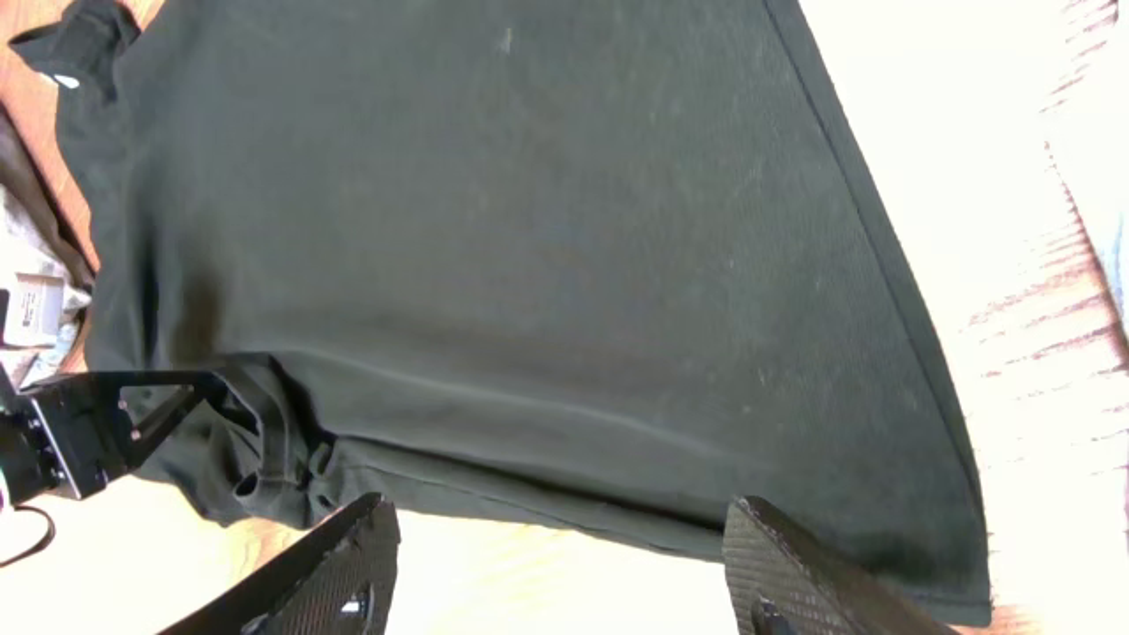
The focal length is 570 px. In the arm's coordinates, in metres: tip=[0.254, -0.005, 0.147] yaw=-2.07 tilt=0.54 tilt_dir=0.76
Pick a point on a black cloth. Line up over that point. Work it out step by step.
Black cloth: pixel (515, 205)
Spot straight below the gripper: (756, 312)
Gap right in the image: about -0.115 m
Gap up in the image: about 0.037 m
Image right, in the arm's axes = (cos(yaw), sin(yaw)) = (cos(-2.07), sin(-2.07)) = (-0.479, -0.878)
Image up, in the arm's axes = (-sin(yaw), cos(yaw)) = (0.878, -0.479)
Move = gap right * image right + gap up * image up = -0.115 * (-0.479, -0.878) + 0.037 * (0.878, -0.479) = (0.088, 0.083) m
New position = tip + move = (0.254, -0.005) + (0.088, 0.083) = (0.342, 0.078) m
Distance to move = sqrt(0.088^2 + 0.083^2) = 0.121 m
Already lined up (within 0.02 m)? 0.121 >= 0.02, so no
